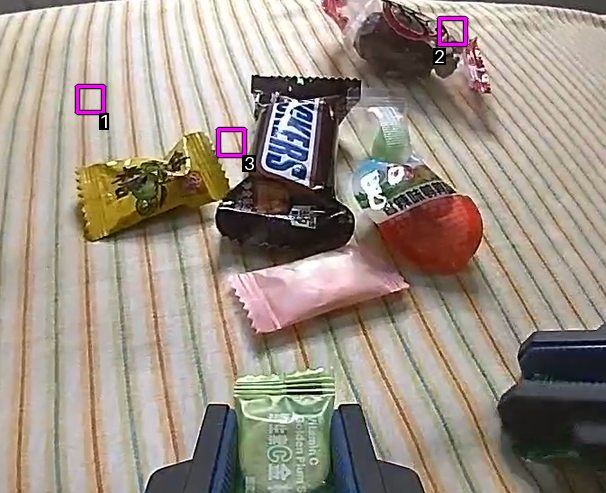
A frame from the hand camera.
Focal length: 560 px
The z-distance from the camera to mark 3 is 8 inches.
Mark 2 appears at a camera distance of 10 inches.
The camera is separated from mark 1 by 8 inches.
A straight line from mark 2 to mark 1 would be 7 inches long.
